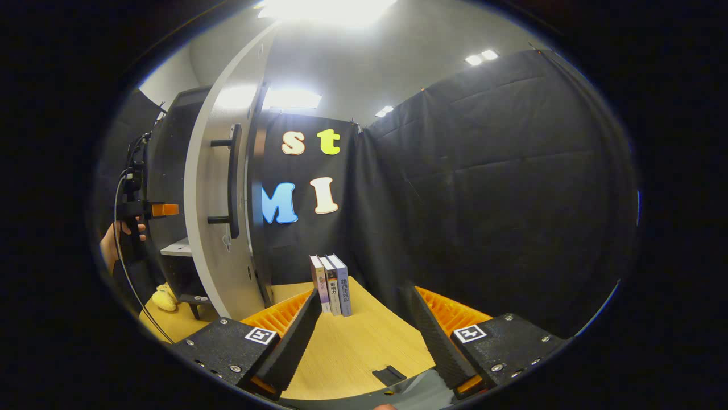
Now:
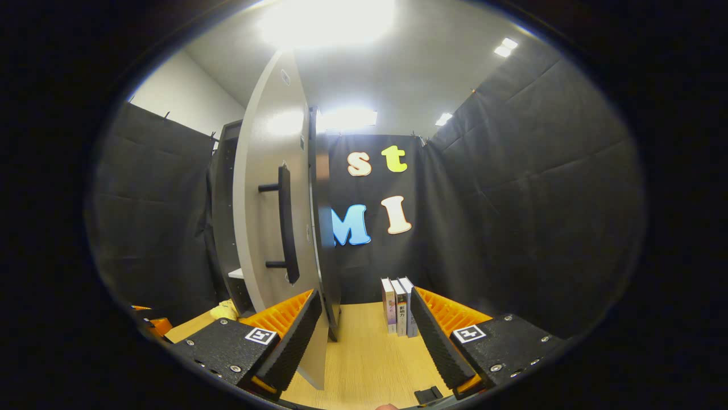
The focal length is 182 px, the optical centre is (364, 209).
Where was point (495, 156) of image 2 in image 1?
[427, 150]
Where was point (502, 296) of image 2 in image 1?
[425, 279]
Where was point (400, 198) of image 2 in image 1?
[329, 180]
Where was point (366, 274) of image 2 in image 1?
[293, 254]
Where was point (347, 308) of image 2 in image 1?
[278, 289]
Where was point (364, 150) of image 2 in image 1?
[301, 130]
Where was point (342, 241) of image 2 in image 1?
[269, 219]
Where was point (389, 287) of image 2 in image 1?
[319, 264]
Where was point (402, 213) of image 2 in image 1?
[330, 194]
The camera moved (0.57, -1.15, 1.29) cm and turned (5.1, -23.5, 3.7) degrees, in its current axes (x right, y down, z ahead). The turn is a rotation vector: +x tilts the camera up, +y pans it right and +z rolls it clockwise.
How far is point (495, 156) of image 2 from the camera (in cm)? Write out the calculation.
Match in image 1: (427, 150)
Lens distortion: too large to triangulate
Depth ~ 23.7 cm
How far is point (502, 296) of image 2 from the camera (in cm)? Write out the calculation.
Match in image 1: (425, 279)
Lens distortion: too large to triangulate
Depth ~ 21.9 cm
